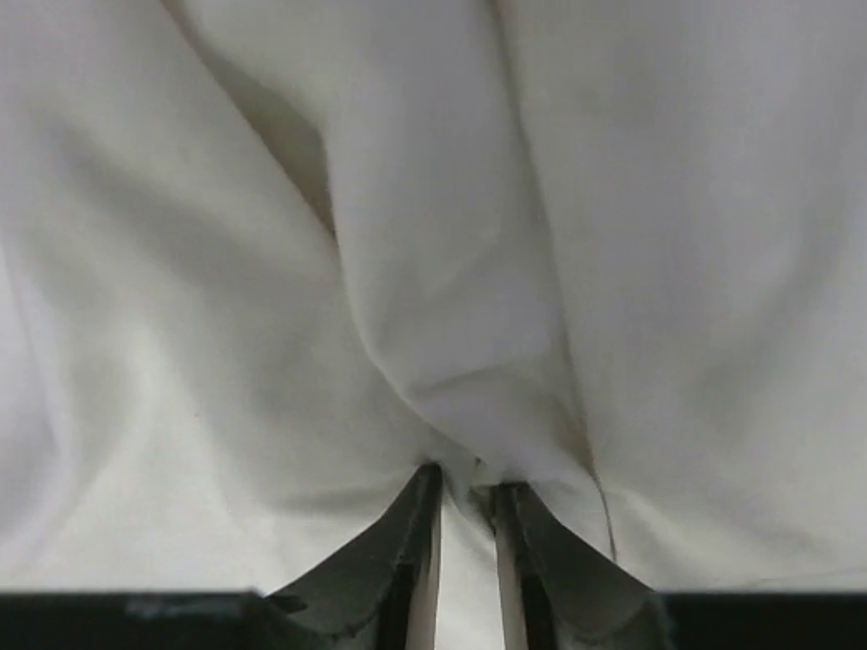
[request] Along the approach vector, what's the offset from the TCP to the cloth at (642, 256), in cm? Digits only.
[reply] 2.4
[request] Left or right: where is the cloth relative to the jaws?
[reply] right
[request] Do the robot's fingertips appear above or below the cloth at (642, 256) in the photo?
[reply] below
